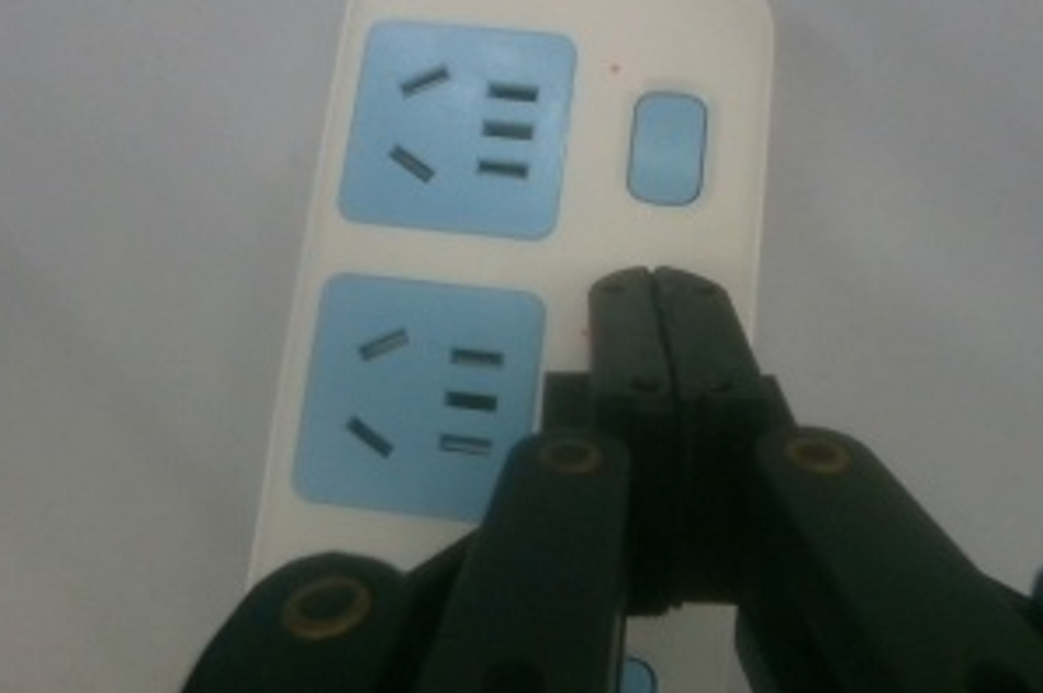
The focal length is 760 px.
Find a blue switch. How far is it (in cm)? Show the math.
Pixel: (666, 148)
Edges: (666, 92), (666, 204)
Size in pixels = 204 − 92 = 112 px
Physical size ≈ 1.8 cm
Depth = focal length × physical size ÷ size in pixels = 760 × 1.8 ÷ 112 = 12.2 cm
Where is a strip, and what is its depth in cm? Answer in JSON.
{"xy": [421, 299], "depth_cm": 11.5}
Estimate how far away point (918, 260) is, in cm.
14.4
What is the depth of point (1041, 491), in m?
0.136
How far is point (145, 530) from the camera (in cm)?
14.0
